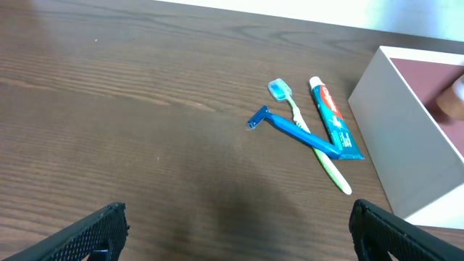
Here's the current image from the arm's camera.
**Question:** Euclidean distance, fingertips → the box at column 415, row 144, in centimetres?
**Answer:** About 21.7 centimetres.

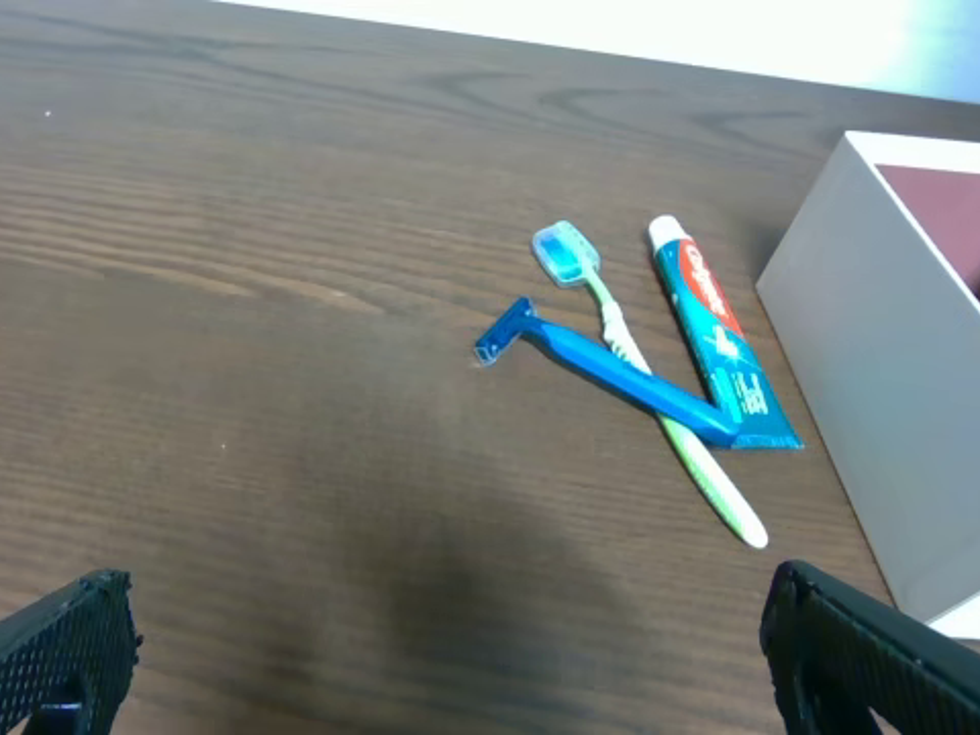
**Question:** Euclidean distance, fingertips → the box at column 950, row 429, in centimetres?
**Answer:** About 21.4 centimetres.

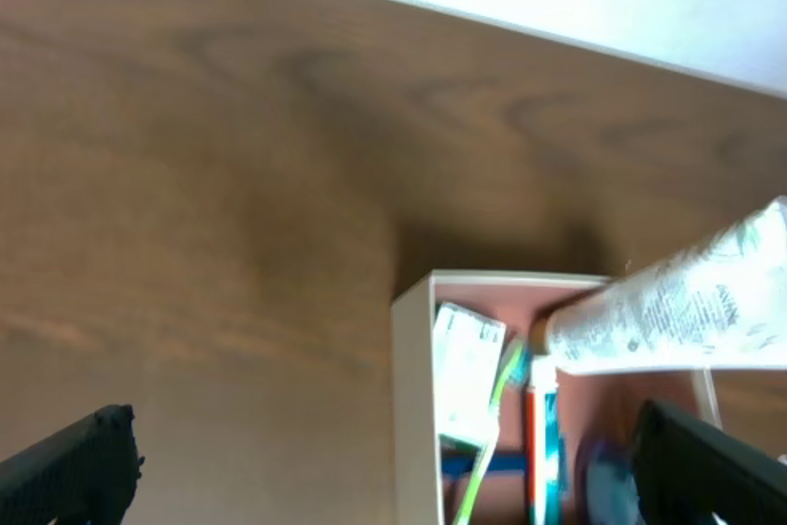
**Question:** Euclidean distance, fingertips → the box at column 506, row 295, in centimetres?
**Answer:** About 28.5 centimetres.

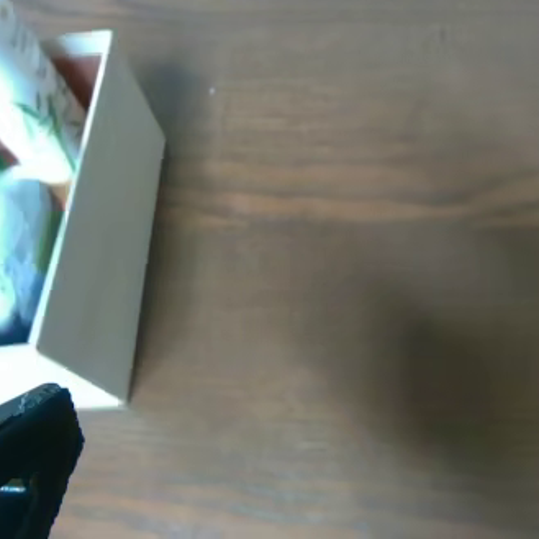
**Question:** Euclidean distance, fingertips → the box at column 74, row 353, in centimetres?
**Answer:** About 17.9 centimetres.

